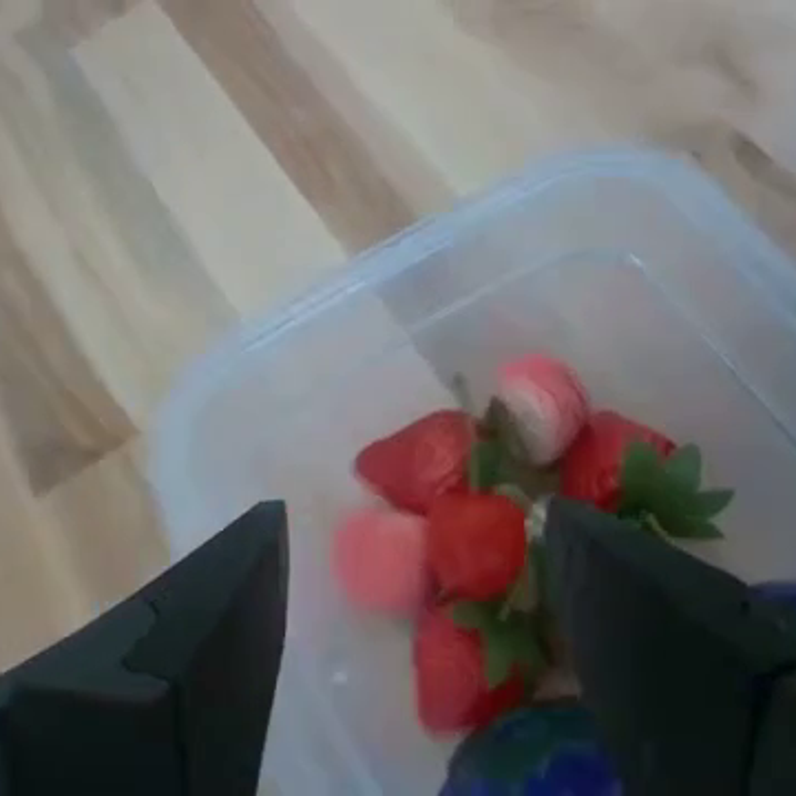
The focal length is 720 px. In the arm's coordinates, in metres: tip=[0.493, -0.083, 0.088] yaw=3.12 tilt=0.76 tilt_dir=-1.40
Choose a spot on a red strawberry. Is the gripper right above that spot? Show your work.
Red strawberry: at (414, 465)
Where the gripper would land: (443, 585)
Gap right in the picture ≈ -0.007 m
Gap up in the picture ≈ 0.031 m
Picture right, in the arm's axes = (cos(yaw), sin(yaw)) = (cos(3.12), sin(3.12)) = (-1.000, 0.022)
Picture up, in the arm's axes = (-sin(yaw), cos(yaw)) = (-0.022, -1.000)
Move = gap right × picture right + gap up × picture up = -0.007 × (-1.000, 0.022) + 0.031 × (-0.022, -1.000) = (0.006, -0.031) m
Target = tip + move = (0.493, -0.083) + (0.006, -0.031) = (0.499, -0.114) m
Distance to move = √(0.006² + (-0.031)²) = 0.032 m
Lined up (within 0.02 m)? 0.032 ≥ 0.02, so no
